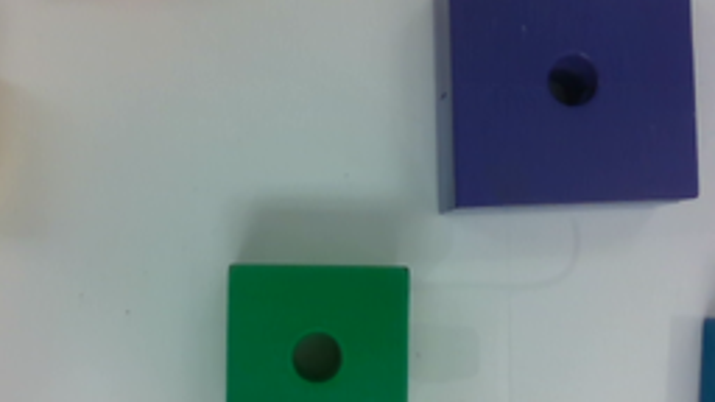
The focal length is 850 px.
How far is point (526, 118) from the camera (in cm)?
27.1
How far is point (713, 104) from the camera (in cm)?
29.9
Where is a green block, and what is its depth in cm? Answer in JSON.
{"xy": [317, 330], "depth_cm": 27.0}
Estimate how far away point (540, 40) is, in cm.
27.1
